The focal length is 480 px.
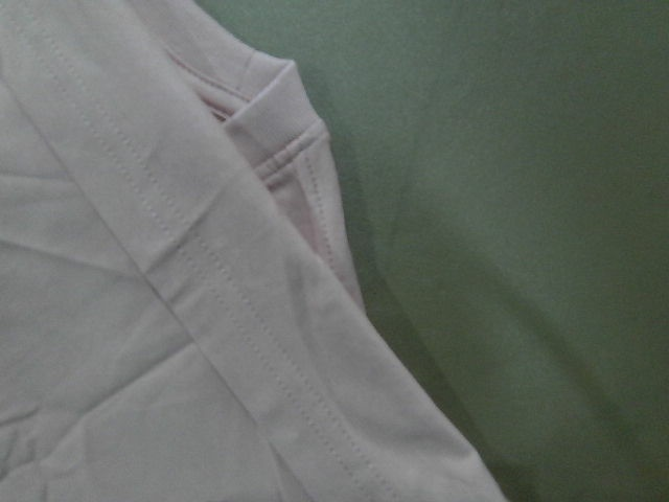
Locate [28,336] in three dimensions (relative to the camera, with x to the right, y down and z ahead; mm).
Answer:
(-90, 25, 141)

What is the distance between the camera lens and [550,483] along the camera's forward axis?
5.67 inches

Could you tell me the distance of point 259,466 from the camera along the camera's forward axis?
14.0 centimetres

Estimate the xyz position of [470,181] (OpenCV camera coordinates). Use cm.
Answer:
(4.1, -2.1, 14.7)

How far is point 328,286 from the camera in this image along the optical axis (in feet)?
0.457

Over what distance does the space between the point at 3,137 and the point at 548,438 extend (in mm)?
185

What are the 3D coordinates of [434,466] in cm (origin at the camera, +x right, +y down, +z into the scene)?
(2.9, 6.4, 14.2)

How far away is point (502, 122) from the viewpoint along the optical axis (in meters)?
0.147

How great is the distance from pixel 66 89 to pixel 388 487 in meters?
0.150

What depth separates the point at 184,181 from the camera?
14.0 centimetres

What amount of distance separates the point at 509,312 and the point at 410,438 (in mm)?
48

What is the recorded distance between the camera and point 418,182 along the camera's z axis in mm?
146

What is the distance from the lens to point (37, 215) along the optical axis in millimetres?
142

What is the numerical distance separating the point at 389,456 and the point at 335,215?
72 millimetres

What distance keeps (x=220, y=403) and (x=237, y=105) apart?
3.47 inches

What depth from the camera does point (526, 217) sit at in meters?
0.147

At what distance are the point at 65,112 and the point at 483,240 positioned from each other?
0.129m

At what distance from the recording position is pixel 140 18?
0.474ft
